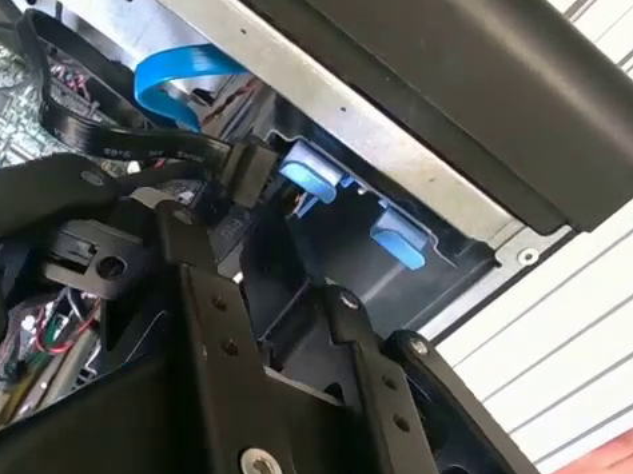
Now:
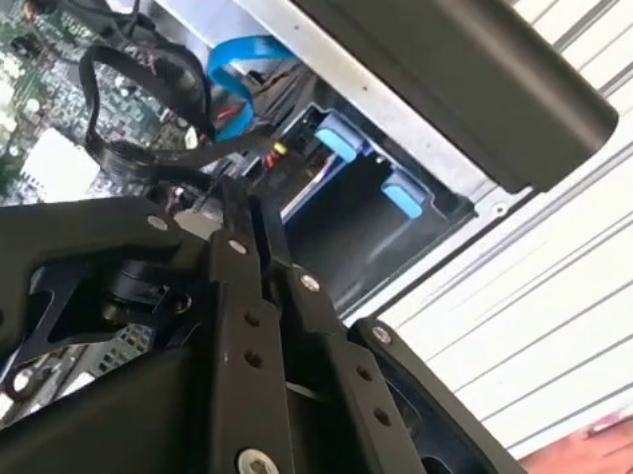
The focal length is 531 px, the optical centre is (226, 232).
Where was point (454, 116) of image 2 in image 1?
[466, 140]
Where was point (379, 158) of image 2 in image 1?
[365, 193]
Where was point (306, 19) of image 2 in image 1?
[256, 19]
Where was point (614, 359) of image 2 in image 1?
[623, 376]
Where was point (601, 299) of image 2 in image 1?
[606, 314]
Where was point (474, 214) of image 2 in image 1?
[495, 262]
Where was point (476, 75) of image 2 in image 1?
[493, 83]
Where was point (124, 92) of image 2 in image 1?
hidden
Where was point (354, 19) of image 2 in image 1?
[323, 15]
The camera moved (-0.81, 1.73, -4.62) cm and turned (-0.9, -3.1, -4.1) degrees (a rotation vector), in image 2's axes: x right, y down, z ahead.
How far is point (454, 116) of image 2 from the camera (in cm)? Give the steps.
Match in image 1: (466, 140)
Lens distortion: small
Corrected for the turn = (466, 140) rotated by (0.9, 3.1, 4.1) degrees = (509, 148)
Shift in x = 509 - 454 = 55 px
Pixels from centre = 509 - 226 = 283 px
Depth = (focal length * move right - pixels from centre * move ahead) / shift = (531 * (-0.81) - 283 * (-4.62)) / 55 = (-430.11 - (-1307.46)) / 55 = 877.35 / 55 = 16.0 cm
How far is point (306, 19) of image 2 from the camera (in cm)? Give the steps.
Match in image 1: (256, 19)
Lens distortion: small
Corrected for the turn = (256, 19) rotated by (0.9, 3.1, 4.1) degrees = (301, 12)
Shift in y = 12 - 19 = -7 px, too small to triangulate
Depth by eye ≈ 15.8 cm
